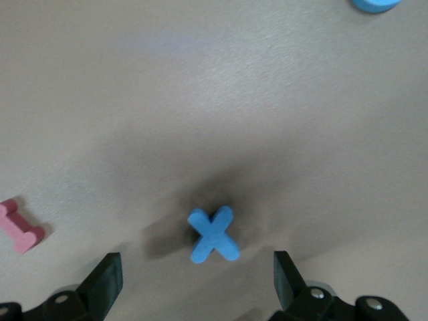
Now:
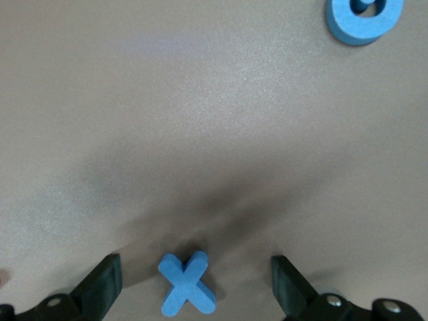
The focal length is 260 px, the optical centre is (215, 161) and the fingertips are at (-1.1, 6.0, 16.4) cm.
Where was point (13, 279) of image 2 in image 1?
[46, 240]
